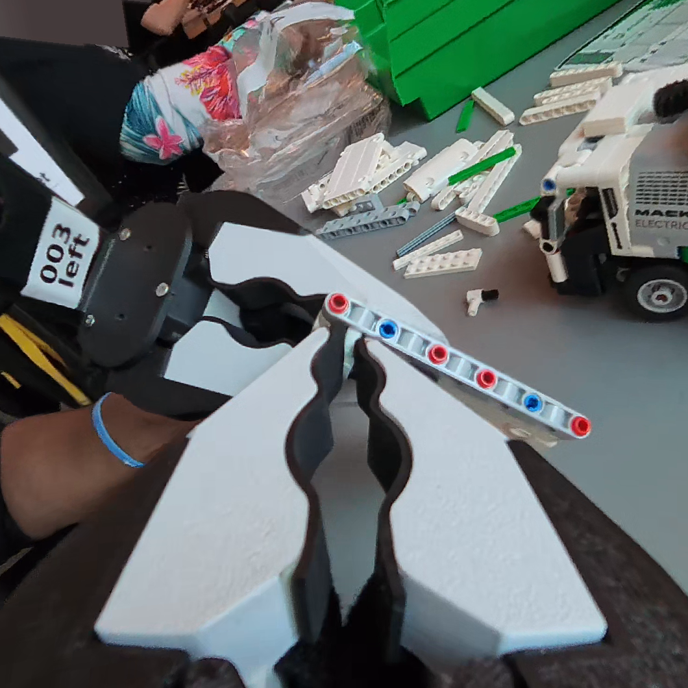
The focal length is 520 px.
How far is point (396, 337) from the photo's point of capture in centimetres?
14.7

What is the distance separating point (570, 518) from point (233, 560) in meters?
0.050

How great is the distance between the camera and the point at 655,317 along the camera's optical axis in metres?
0.222

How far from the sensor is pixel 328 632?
196 millimetres

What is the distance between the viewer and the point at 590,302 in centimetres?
25.1

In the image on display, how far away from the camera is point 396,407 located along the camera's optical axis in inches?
4.04

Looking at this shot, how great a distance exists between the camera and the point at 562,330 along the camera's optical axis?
0.813 feet

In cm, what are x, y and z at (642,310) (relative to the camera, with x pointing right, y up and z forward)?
(12.9, 1.3, 22.4)

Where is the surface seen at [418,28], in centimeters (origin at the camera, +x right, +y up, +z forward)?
(6.2, 25.2, 45.0)

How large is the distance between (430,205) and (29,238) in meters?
0.272

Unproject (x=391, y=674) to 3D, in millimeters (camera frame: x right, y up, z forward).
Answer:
(18, -120, 177)

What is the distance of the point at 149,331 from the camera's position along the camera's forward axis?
204 mm

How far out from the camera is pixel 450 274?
1.058 feet

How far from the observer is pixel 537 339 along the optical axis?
0.251 m
